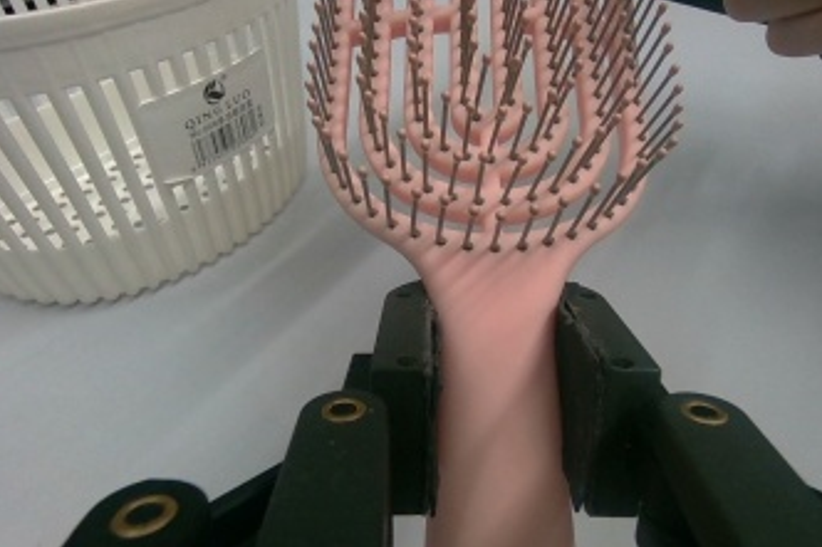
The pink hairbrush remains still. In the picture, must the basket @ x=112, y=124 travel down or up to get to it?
down
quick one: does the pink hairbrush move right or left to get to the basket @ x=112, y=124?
left
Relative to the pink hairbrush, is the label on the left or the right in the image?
left
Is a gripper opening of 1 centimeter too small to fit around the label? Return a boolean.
True
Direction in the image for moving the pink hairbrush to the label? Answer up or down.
up
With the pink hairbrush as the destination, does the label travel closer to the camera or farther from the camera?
closer
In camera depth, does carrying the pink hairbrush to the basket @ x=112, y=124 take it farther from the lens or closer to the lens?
farther
